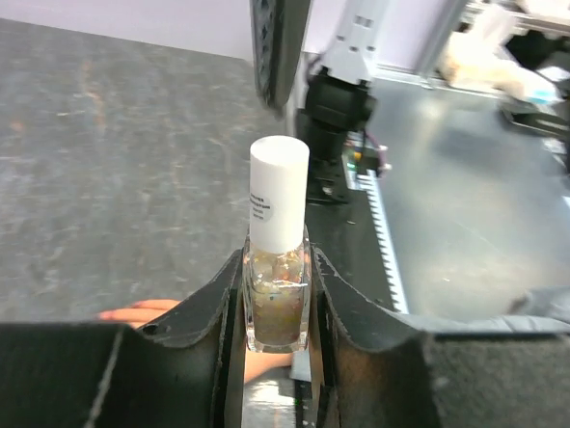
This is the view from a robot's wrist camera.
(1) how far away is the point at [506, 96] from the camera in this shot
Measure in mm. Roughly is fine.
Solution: 811mm
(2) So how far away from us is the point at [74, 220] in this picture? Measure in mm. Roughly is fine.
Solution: 422mm
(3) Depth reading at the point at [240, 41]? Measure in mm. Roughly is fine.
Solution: 725mm
